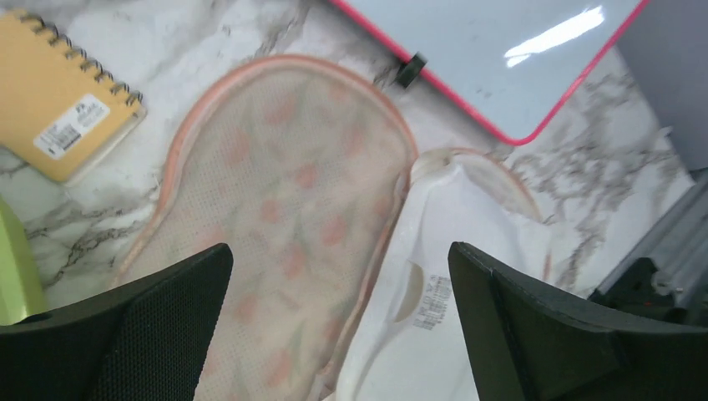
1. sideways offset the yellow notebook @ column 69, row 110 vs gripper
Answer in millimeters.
Best guess: 196 millimeters to the left.
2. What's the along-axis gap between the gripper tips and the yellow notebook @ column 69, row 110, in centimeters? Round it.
13 centimeters in the pointing direction.
